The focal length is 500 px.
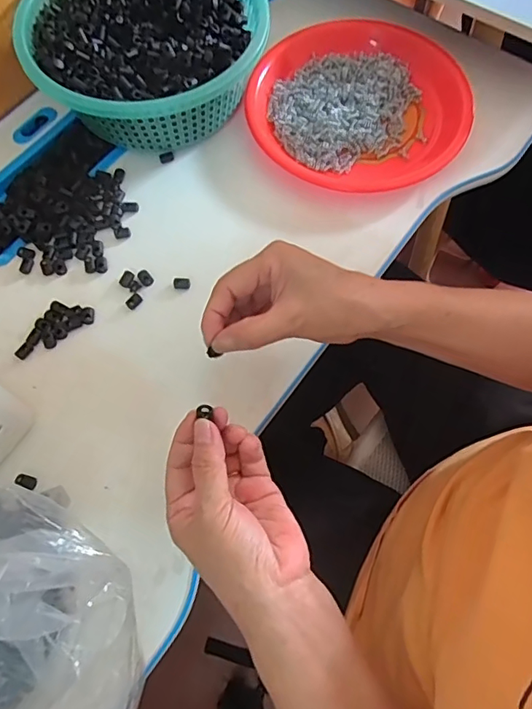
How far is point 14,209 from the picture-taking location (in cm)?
49.3

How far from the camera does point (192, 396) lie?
43.5 centimetres

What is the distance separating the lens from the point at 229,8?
50.0cm

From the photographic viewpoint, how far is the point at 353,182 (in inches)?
18.99

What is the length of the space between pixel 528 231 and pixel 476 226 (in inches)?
3.25

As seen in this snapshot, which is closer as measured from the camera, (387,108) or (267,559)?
(267,559)

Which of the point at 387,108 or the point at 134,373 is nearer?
the point at 134,373

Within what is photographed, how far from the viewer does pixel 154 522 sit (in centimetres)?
40.4

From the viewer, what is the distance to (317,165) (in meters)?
0.50

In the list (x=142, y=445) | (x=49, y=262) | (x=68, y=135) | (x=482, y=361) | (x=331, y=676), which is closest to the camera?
(x=331, y=676)

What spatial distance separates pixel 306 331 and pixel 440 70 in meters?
0.39

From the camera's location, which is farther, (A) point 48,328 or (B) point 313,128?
(B) point 313,128

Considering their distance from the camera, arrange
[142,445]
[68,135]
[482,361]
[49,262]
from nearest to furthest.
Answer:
[482,361] → [142,445] → [49,262] → [68,135]

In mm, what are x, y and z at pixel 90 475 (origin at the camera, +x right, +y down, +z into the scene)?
(-143, 98, 413)

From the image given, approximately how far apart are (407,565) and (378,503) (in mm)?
138

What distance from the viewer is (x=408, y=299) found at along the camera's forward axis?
0.34 metres

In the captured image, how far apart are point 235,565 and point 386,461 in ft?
1.11

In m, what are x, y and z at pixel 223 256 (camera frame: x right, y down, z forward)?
(-0.041, -0.095, 0.475)

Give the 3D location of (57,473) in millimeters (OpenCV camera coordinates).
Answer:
(-171, 97, 414)

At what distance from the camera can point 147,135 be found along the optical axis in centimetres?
48.7

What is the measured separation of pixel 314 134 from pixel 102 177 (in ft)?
0.74

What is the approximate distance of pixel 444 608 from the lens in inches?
12.58

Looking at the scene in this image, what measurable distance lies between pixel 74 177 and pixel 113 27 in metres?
0.15
